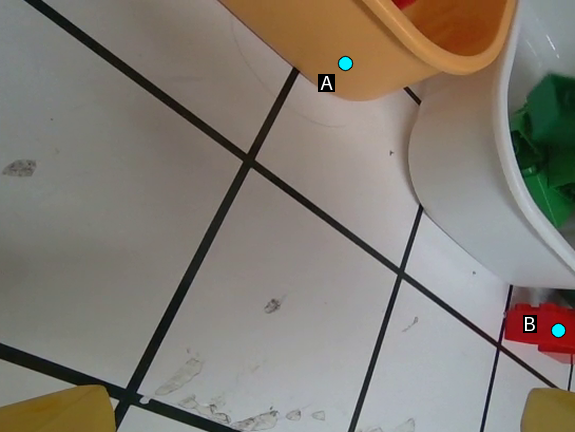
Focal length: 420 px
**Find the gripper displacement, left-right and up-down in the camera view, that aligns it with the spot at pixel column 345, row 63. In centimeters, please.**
right 1.2 / up 6.7

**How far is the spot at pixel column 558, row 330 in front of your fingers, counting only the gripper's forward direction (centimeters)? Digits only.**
13.8

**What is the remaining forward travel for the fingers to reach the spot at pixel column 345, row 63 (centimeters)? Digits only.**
11.9

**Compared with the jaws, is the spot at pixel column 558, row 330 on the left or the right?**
right

